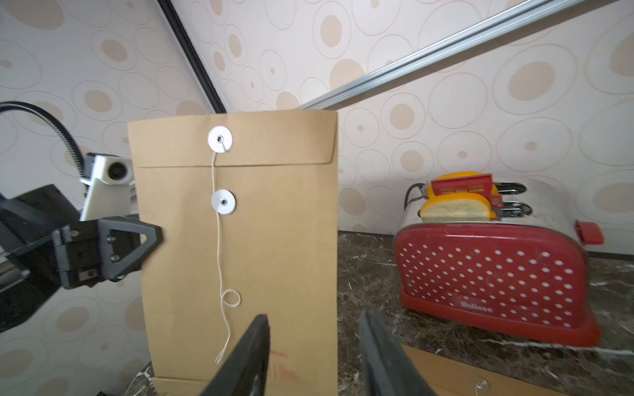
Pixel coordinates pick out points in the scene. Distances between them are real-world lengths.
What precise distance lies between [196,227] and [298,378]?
0.598 feet

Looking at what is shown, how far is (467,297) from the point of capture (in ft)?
1.223

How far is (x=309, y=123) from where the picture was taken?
0.196 metres

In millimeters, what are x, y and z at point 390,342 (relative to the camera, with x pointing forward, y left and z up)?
(73, -25, -45)

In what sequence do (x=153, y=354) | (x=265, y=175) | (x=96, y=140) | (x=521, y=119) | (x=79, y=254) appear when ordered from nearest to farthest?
(x=265, y=175) < (x=79, y=254) < (x=153, y=354) < (x=521, y=119) < (x=96, y=140)

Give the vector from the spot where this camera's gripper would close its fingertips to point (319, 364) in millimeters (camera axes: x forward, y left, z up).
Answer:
(127, -3, -107)

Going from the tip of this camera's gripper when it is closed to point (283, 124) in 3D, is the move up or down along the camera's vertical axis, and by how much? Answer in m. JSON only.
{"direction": "up", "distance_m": 0.111}

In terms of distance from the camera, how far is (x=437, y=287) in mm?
398

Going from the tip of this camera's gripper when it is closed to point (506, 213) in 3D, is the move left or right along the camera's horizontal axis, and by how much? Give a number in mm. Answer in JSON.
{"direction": "right", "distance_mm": 279}

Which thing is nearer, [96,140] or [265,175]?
[265,175]

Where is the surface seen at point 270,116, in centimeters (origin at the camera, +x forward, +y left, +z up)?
(20.2, 4.1, 6.8)

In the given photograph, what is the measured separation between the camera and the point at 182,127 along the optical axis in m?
0.223

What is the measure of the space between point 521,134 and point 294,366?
0.535 metres

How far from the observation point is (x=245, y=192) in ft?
0.714

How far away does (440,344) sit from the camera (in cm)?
39.6

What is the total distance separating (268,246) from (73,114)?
75.8 centimetres

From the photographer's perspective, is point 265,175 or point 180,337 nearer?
point 265,175

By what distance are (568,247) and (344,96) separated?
0.467 meters

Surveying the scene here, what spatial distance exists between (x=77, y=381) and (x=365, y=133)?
0.986 m

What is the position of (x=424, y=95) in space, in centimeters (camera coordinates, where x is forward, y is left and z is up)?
(48.3, -23.7, 20.6)

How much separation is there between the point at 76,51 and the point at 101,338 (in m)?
0.742

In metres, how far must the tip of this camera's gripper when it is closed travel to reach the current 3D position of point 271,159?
0.146

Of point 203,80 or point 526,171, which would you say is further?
point 203,80

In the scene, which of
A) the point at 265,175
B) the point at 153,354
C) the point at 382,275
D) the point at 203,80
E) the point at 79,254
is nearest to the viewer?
the point at 265,175

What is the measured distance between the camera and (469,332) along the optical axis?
1.290 ft

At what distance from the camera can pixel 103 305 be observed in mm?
625

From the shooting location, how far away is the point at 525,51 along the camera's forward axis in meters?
0.369
